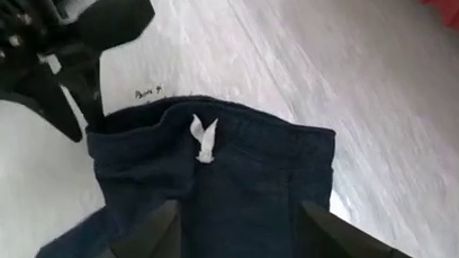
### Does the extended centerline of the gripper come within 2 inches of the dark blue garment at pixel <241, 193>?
no

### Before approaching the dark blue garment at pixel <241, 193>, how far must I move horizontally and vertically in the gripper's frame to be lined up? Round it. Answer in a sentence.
Move the gripper 1 inch to the right and 3 inches down.

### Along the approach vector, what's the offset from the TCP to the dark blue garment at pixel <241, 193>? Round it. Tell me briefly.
Close to 7 inches.

